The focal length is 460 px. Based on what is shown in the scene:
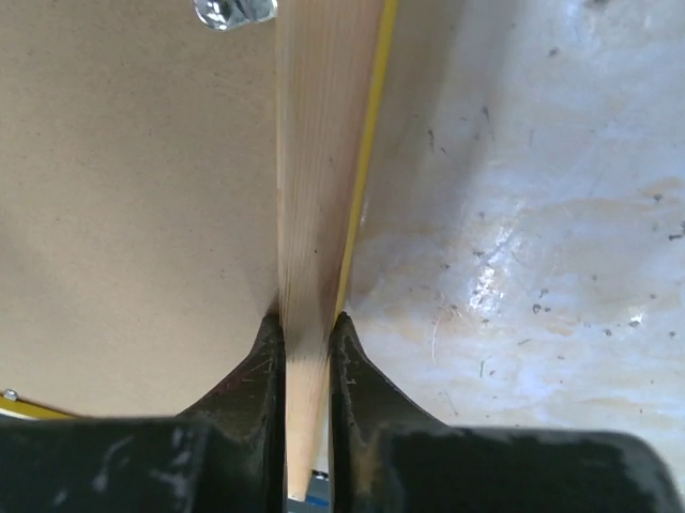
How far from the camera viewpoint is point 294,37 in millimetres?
82

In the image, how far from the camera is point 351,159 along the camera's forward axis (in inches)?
3.93

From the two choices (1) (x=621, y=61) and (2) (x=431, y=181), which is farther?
(2) (x=431, y=181)

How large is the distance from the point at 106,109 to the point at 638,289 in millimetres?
136

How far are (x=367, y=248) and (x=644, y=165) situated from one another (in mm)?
64

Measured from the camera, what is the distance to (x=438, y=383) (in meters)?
0.175

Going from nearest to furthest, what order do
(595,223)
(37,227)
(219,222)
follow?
1. (595,223)
2. (219,222)
3. (37,227)

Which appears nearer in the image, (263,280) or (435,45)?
(435,45)

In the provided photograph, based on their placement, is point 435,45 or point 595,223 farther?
point 595,223

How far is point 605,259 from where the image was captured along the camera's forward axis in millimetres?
110

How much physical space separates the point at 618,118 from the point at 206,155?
3.43 inches

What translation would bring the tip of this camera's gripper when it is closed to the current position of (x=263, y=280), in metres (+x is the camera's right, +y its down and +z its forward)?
(-0.016, -0.014, -0.001)

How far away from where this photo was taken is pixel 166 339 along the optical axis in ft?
0.653

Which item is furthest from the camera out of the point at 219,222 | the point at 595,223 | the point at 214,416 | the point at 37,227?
the point at 37,227

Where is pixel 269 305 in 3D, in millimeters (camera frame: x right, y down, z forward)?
(-25, 17, 158)

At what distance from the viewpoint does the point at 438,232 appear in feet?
0.378

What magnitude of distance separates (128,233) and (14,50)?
59 mm

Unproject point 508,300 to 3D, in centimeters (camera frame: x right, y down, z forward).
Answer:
(4.6, 1.2, 13.0)

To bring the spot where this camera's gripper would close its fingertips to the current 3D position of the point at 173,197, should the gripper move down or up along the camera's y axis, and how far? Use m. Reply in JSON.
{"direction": "up", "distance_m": 0.038}

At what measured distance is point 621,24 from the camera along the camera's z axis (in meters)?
0.073

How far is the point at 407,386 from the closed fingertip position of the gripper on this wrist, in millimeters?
57

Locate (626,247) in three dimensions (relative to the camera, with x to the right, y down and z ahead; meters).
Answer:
(0.064, -0.002, 0.106)

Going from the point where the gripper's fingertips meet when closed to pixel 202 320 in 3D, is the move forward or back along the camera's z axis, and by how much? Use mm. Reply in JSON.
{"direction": "forward", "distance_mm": 29}

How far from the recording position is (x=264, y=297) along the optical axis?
156 mm

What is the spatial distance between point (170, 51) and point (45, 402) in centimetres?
33.8

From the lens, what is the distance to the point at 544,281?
12.1 cm

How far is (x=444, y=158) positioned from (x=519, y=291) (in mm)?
48
